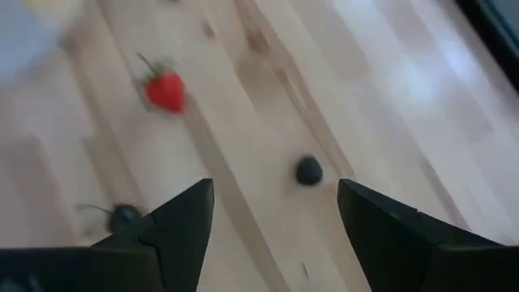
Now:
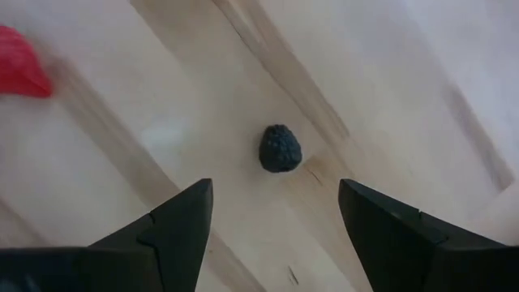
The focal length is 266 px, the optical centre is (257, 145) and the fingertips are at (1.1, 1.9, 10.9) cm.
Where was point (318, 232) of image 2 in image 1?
[328, 240]
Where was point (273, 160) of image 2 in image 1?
[303, 175]
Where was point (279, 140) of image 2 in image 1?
[308, 161]
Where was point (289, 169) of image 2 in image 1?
[314, 185]
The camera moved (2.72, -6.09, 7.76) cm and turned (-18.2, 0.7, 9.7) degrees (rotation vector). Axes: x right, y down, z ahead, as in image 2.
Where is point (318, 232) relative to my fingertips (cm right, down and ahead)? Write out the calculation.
Same point in image 1: (328, 240)
Lens distortion: small
Corrected for the turn = (328, 240) rotated by (18.2, -0.7, -9.7) degrees = (328, 140)
Disparity in y = 140 - 232 = -92 px
Pixels from centre = 140 - 145 = -5 px
Depth = (focal length * move down - pixels from centre * move ahead) / disparity = (266 * (-6.09) - (-5) * 7.76) / (-92) = (-1619.94 - (-38.8)) / (-92) = -1581.14 / (-92) = 17.2 cm
Right of the camera = (x - centre x) * depth / focal length = (318 - 257) * 17.2 / 266 = 3.9 cm
Down from the camera = (y - centre y) * depth / focal length = (232 - 145) * 17.2 / 266 = 5.6 cm
From the fingertips = (right, down, depth) - fingertips = (3.9, 5.6, 17.2) - (1.1, 1.9, 10.9) = (2.8, 3.7, 6.3) cm
Would closing now pinch that exact spot? no
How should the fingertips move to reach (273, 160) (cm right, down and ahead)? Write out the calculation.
Same point in image 1: (303, 175)
Lens distortion: small
Corrected for the turn = (303, 175) rotated by (18.2, -0.7, -9.7) degrees = (298, 82)
Disparity in y = 82 - 160 = -78 px
Pixels from centre = 82 - 145 = -63 px
Depth = (focal length * move down - pixels from centre * move ahead) / disparity = (266 * (-6.09) - (-63) * 7.76) / (-78) = (-1619.94 - (-488.88)) / (-78) = -1131.06 / (-78) = 14.5 cm
Right of the camera = (x - centre x) * depth / focal length = (273 - 257) * 14.5 / 266 = 0.9 cm
Down from the camera = (y - centre y) * depth / focal length = (160 - 145) * 14.5 / 266 = 0.8 cm
From the fingertips = (right, down, depth) - fingertips = (0.9, 0.8, 14.5) - (1.1, 1.9, 10.9) = (-0.2, -1.1, 3.6) cm
Would closing now pinch that exact spot? no
